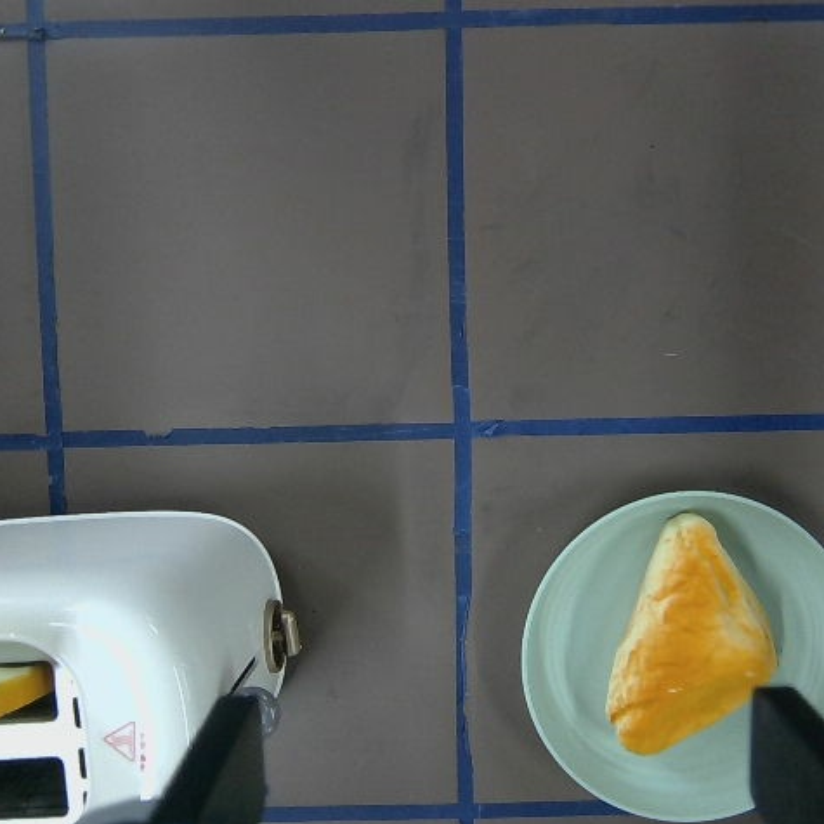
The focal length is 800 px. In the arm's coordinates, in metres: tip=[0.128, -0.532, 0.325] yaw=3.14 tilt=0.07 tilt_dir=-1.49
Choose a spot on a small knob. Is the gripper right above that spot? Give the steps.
Small knob: at (281, 635)
Where the gripper would land: (466, 502)
Gap right in the image ≈ -0.105 m
Gap up in the image ≈ -0.067 m
Image right, in the arm's axes = (cos(yaw), sin(yaw)) = (cos(3.14), sin(3.14)) = (-1.000, 0.002)
Image up, in the arm's axes = (-sin(yaw), cos(yaw)) = (-0.002, -1.000)
Move = gap right × image right + gap up × image up = -0.105 × (-1.000, 0.002) + (-0.067) × (-0.002, -1.000) = (0.105, 0.067) m
Target = tip + move = (0.128, -0.532) + (0.105, 0.067) = (0.233, -0.465) m
Distance to move = √(0.105² + 0.067²) = 0.125 m
Lined up (within 0.02 m)? 0.125 ≥ 0.02, so no
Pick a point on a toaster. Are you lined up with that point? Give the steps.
Toaster: at (73, 608)
Where the gripper would land: (466, 502)
Gap right in the image ≈ -0.166 m
Gap up in the image ≈ -0.020 m
Image right, in the arm's axes = (cos(yaw), sin(yaw)) = (cos(3.14), sin(3.14)) = (-1.000, 0.002)
Image up, in the arm's axes = (-sin(yaw), cos(yaw)) = (-0.002, -1.000)
Move = gap right × image right + gap up × image up = -0.166 × (-1.000, 0.002) + (-0.020) × (-0.002, -1.000) = (0.166, 0.020) m
Target = tip + move = (0.128, -0.532) + (0.166, 0.020) = (0.294, -0.512) m
Distance to move = √(0.166² + 0.020²) = 0.167 m
Lined up (within 0.02 m)? 0.167 ≥ 0.02, so no
